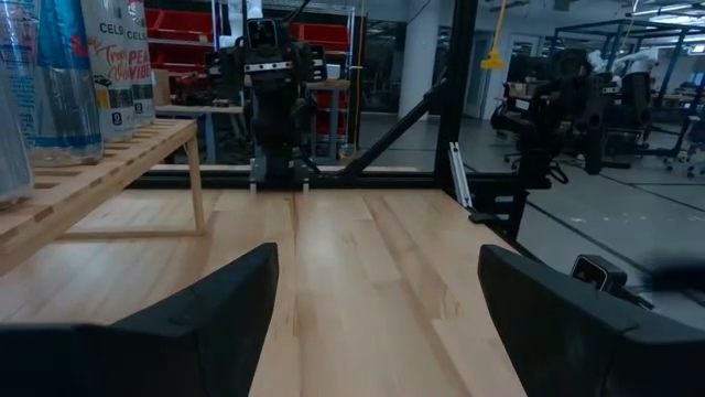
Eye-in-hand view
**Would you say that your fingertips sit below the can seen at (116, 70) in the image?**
Yes.

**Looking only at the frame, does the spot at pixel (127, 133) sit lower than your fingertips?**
No.

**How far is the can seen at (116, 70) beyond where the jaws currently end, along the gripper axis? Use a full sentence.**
The fingertips would draw level with the can seen at (116, 70) after a forward move of 0.24 m.

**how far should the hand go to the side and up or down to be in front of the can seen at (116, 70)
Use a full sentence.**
The alignment correction needed for the can seen at (116, 70) in the tool frame is 0.23 m left and 0.06 m up.

